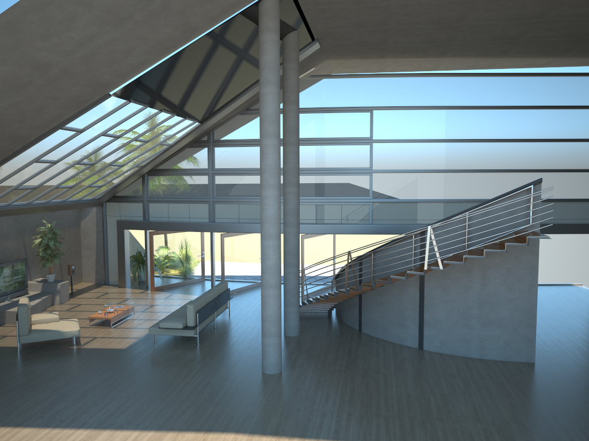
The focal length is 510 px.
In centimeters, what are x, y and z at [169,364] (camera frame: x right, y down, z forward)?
(-246, 284, 1003)

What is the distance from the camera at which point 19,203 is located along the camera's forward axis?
13.0 metres

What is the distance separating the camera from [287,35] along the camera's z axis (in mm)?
11276

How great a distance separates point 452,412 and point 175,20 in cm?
762

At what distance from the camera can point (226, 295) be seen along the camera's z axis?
13343mm

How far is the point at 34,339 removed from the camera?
1074 centimetres

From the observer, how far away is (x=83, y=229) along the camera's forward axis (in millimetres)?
17889

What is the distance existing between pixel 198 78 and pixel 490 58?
8.79 metres

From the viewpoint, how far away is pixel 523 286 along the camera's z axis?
9968mm

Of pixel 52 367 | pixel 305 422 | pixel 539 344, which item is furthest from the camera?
pixel 539 344

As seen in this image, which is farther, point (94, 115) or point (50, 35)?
point (94, 115)

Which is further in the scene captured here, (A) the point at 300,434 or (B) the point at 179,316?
(B) the point at 179,316

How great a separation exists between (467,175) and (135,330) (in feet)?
33.7

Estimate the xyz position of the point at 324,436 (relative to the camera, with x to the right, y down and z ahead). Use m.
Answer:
(0.42, 3.06, 7.23)

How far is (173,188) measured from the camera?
16513mm

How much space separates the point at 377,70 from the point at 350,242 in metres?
14.3

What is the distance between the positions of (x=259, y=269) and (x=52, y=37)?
37.3 ft

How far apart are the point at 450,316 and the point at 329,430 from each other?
4228mm

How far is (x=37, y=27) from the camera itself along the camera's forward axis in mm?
6575

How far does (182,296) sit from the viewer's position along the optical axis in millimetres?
15931

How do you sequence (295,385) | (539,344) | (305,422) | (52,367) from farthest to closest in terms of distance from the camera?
(539,344) → (52,367) → (295,385) → (305,422)

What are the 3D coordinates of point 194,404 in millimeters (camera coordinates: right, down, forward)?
(-1626, 2987, 8266)

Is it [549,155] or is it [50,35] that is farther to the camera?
[549,155]
